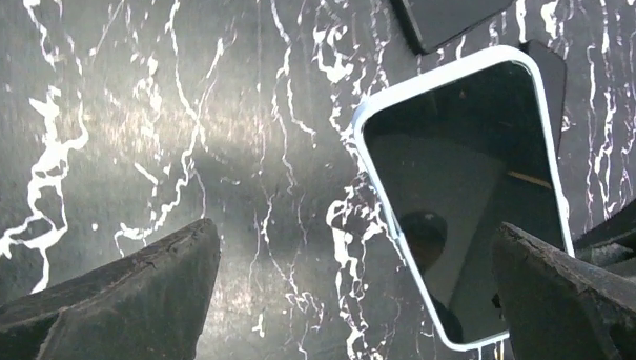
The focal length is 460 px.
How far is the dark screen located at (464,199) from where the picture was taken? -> 19.0 centimetres
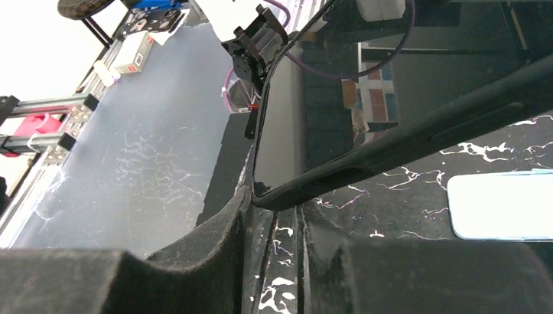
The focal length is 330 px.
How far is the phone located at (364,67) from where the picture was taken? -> 9.3 centimetres
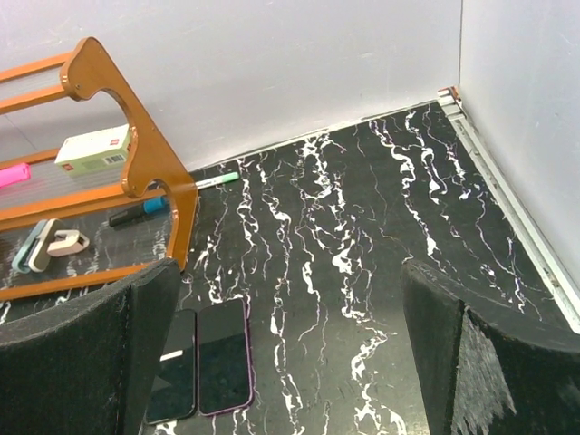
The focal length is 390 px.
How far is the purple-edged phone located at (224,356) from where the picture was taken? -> 51.8 centimetres
